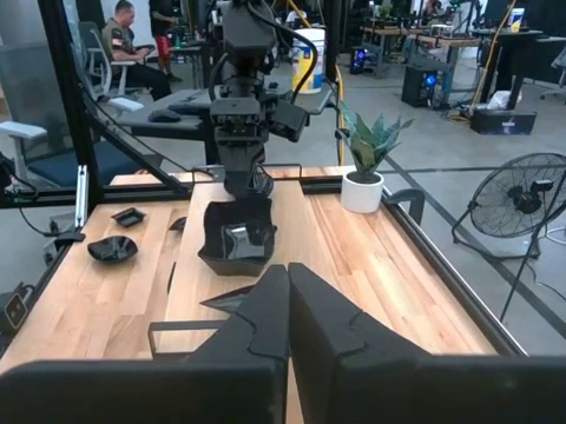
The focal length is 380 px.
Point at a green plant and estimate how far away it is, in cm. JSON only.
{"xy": [370, 143], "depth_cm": 82.4}
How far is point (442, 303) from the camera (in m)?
0.64
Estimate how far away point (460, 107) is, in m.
4.53
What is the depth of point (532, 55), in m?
3.79
